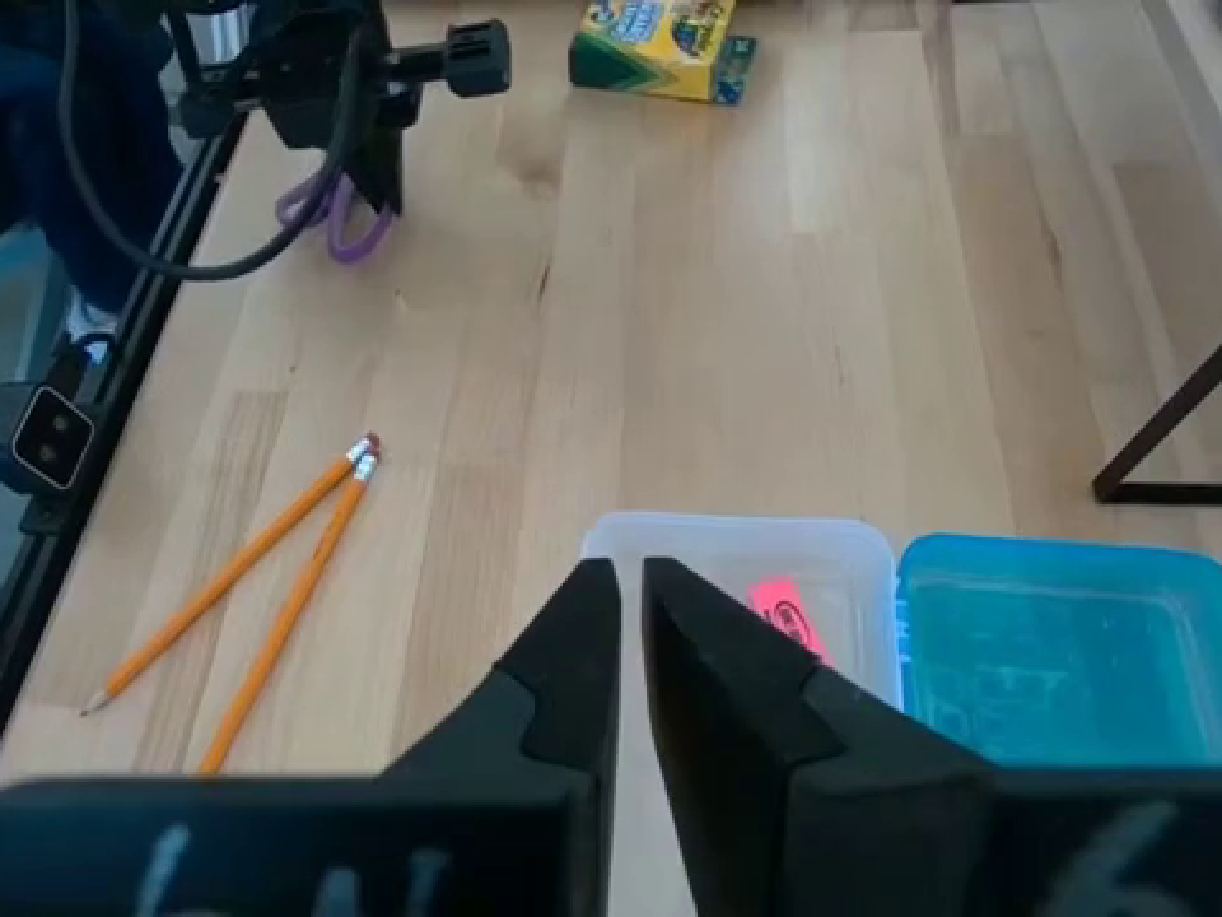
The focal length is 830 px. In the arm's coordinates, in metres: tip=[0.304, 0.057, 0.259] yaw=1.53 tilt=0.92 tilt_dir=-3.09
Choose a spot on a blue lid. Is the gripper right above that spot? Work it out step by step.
Blue lid: at (1083, 663)
Spot straight below the gripper: (654, 848)
Offset right in the picture ≈ 0.188 m
Offset up in the picture ≈ 0.071 m
Picture right, in the arm's axes = (cos(yaw), sin(yaw)) = (cos(1.53), sin(1.53)) = (0.041, 0.999)
Picture up, in the arm's axes = (-sin(yaw), cos(yaw)) = (-0.999, 0.041)
Move = offset right × picture right + offset up × picture up = 0.188 × (0.041, 0.999) + 0.071 × (-0.999, 0.041) = (-0.063, 0.191) m
New position = tip + move = (0.304, 0.057) + (-0.063, 0.191) = (0.241, 0.248) m
Length of the move = √((-0.063)² + 0.191²) = 0.201 m
Lined up (within 0.02 m)? 0.201 ≥ 0.02, so no
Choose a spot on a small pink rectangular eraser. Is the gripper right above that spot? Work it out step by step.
Small pink rectangular eraser: at (777, 597)
Spot straight below the gripper: (654, 848)
Offset right in the picture ≈ 0.063 m
Offset up in the picture ≈ 0.105 m
Picture right, in the arm's axes = (cos(yaw), sin(yaw)) = (cos(1.53), sin(1.53)) = (0.041, 0.999)
Picture up, in the arm's axes = (-sin(yaw), cos(yaw)) = (-0.999, 0.041)
Move = offset right × picture right + offset up × picture up = 0.063 × (0.041, 0.999) + 0.105 × (-0.999, 0.041) = (-0.102, 0.067) m
New position = tip + move = (0.304, 0.057) + (-0.102, 0.067) = (0.202, 0.124) m
Length of the move = √((-0.102)² + 0.067²) = 0.122 m
Lined up (within 0.02 m)? 0.122 ≥ 0.02, so no
